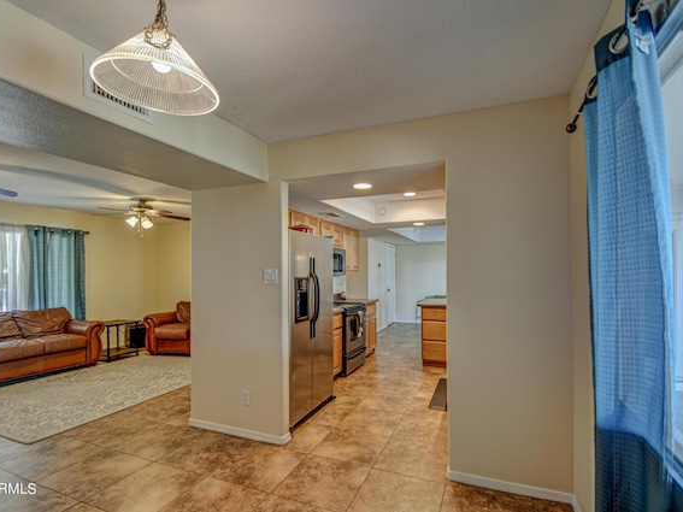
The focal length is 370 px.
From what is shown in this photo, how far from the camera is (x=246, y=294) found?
314cm

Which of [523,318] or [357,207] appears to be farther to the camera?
[357,207]

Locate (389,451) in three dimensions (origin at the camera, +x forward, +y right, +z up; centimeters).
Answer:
(287, 37, -150)

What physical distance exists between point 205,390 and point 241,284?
1.04m

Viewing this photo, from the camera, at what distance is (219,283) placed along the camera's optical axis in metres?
3.25

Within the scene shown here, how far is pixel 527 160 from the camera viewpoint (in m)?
2.35

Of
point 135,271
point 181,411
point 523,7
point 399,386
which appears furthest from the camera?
point 135,271

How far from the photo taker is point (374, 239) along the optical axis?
8.14 m

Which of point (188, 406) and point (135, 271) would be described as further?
point (135, 271)

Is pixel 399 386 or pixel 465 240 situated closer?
pixel 465 240

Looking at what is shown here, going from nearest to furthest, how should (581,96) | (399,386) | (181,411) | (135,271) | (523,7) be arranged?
(523,7) → (581,96) → (181,411) → (399,386) → (135,271)

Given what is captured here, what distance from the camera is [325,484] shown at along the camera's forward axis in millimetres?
2413

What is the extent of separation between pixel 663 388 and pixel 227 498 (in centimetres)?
230

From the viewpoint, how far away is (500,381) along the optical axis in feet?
7.82

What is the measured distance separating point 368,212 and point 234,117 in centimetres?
308

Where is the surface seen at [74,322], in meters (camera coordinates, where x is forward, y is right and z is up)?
(5.66, -4.12, -1.02)

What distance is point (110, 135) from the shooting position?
1979 millimetres

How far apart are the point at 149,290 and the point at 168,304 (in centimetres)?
49

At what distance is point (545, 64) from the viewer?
194 cm

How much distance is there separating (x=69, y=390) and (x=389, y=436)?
3865mm

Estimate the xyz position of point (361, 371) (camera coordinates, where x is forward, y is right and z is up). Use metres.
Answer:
(5.18, 0.28, -1.61)

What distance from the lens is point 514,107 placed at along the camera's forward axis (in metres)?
2.38

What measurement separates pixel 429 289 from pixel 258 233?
7343 millimetres
